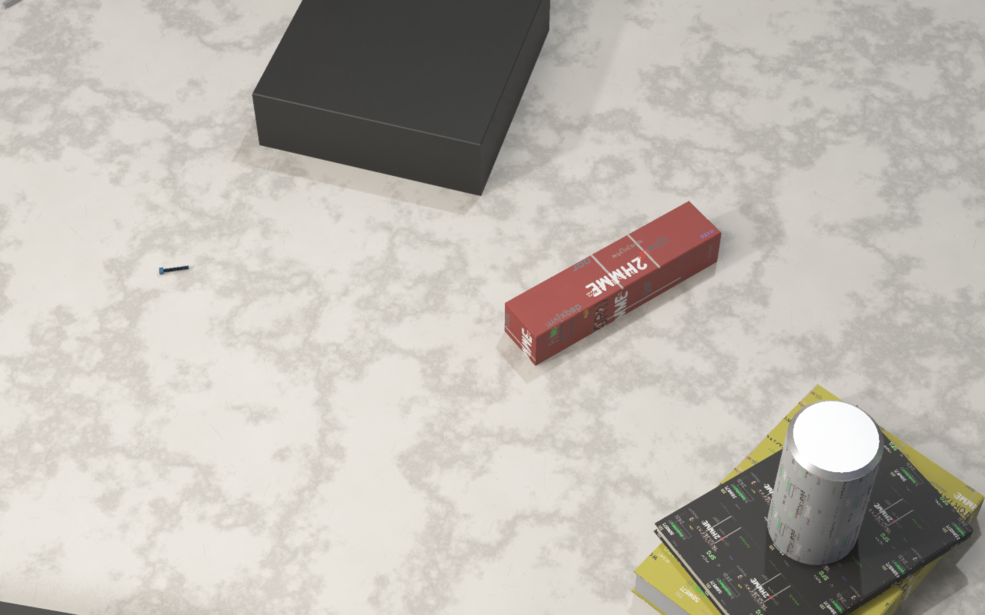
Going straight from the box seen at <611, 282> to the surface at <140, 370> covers 0.39 metres.
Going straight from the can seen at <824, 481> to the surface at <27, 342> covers 0.67 metres.
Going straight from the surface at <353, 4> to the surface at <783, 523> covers 0.64 metres.
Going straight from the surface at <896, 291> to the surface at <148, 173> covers 0.65 metres.
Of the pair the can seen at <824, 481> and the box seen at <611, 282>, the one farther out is the box.
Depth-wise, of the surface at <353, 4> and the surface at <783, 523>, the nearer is the surface at <783, 523>.
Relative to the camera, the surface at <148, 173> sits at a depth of 1.63 metres.
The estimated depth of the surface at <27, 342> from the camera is 1.51 metres.
